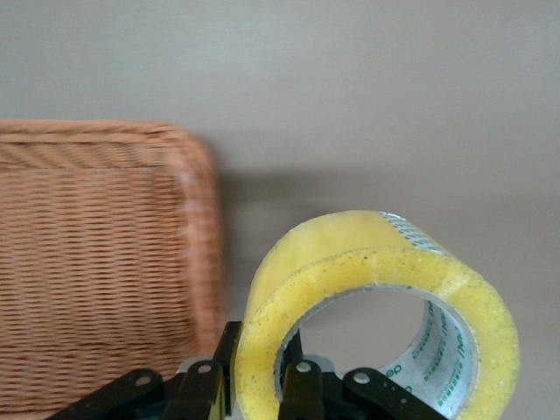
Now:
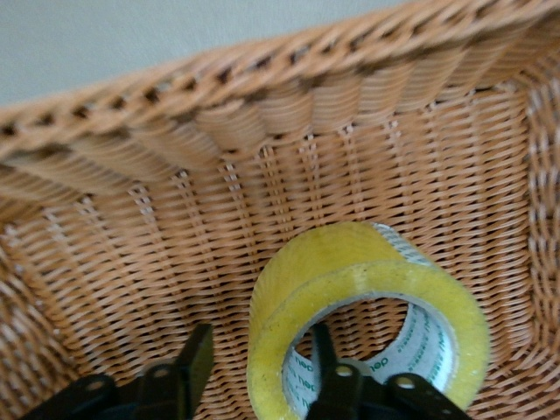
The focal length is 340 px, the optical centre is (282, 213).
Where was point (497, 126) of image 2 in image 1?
[157, 190]
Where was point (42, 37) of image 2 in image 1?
out of view
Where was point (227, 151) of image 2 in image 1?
out of view
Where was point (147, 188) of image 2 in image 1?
out of view
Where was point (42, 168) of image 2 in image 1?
out of view
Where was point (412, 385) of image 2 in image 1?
on the gripper
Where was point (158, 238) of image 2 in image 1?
out of view
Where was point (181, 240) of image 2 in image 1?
out of view
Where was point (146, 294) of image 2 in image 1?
out of view
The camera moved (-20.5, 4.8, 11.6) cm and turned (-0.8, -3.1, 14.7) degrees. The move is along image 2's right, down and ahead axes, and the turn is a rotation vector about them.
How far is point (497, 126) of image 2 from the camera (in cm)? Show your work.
Same point in image 1: (157, 190)
Lens distortion: small
Corrected for the turn = (157, 190) rotated by (0.8, 3.1, -14.7) degrees = (175, 215)
Disparity in x = 175 - 497 = -322 px
Pixels from centre = 175 - 282 = -107 px
Depth = (focal length × move right - pixels from centre × move ahead) / disparity = (340 × (-20.5) - (-107) × 11.6) / (-322) = (-6970 - (-1241.2)) / (-322) = -5728.8 / (-322) = 17.8 cm
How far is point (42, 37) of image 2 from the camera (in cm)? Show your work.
Same point in image 1: out of view, so can't triangulate
Depth by eye ≈ 14.8 cm
